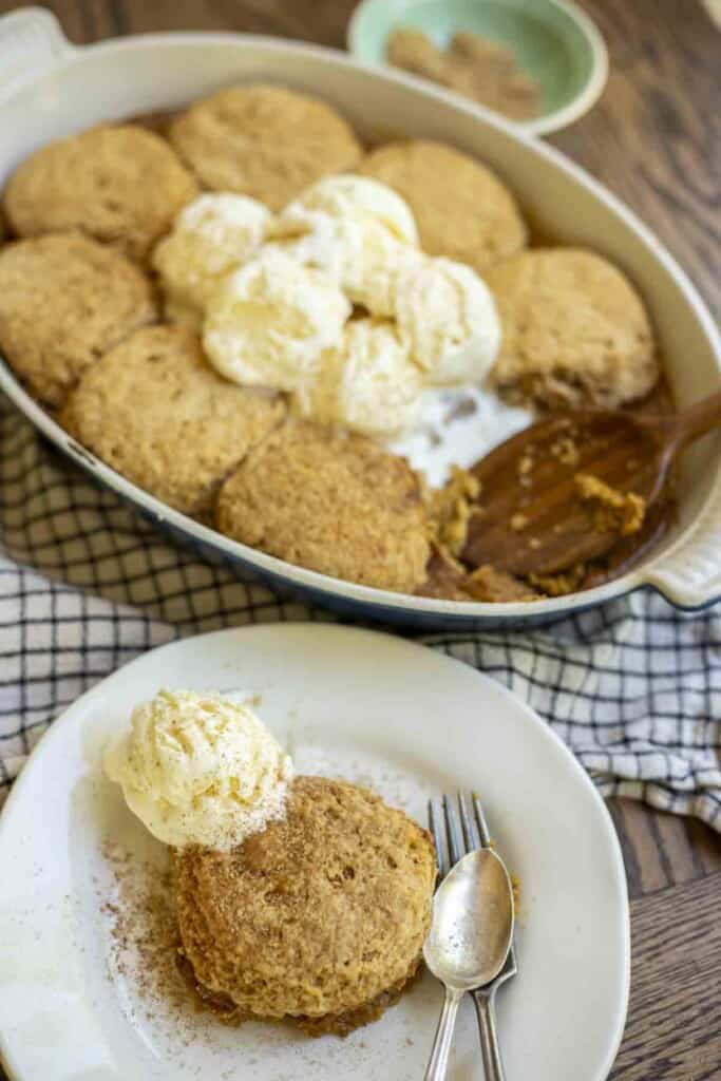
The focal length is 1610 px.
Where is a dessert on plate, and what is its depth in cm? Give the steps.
Position in the image: (276, 869)
Endpoints: (143, 707), (390, 1005)
Size in the image = √((390 − 143)² + (1005 − 707)²) = 387 px
Real size ≈ 12.0 cm
Depth = focal length × real size / size in the image = 1610 × 12.0 / 387 = 49.9 cm
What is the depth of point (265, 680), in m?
0.55
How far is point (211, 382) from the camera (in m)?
0.60
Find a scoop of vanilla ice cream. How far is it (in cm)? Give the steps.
Position in the image: (200, 769)
Endpoints: (111, 743), (284, 801)
Size in the image = √((284 − 111)² + (801 − 743)²) = 182 px
Real size ≈ 5.8 cm
Depth = focal length × real size / size in the image = 1610 × 5.8 / 182 = 51.3 cm
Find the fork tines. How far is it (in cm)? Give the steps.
Position in the image: (460, 840)
Endpoints: (448, 795), (501, 983)
Size in the image = √((501 − 448)² + (983 − 795)²) = 195 px
Real size ≈ 6.4 cm
Depth = focal length × real size / size in the image = 1610 × 6.4 / 195 = 52.8 cm
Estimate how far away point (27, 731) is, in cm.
54.8
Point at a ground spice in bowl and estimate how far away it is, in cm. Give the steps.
Position in the image: (469, 71)
Endpoints: (390, 38), (541, 99)
Size in the image = √((541 − 390)² + (99 − 38)²) = 163 px
Real size ≈ 7.8 cm
Depth = focal length × real size / size in the image = 1610 × 7.8 / 163 = 77.0 cm
